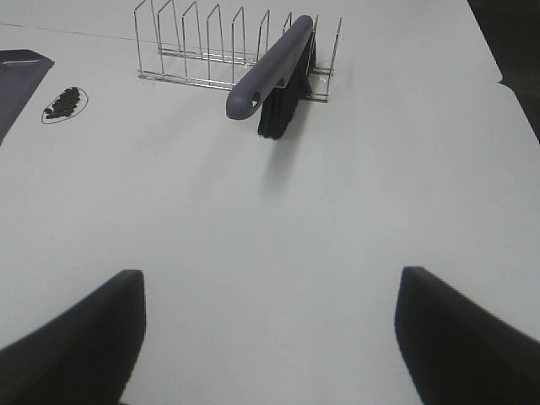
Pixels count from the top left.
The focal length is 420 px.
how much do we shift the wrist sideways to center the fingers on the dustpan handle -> right by 0.9 centimetres
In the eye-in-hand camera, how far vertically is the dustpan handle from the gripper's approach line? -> up by 2.7 centimetres
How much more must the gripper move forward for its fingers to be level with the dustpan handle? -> 36.5 centimetres
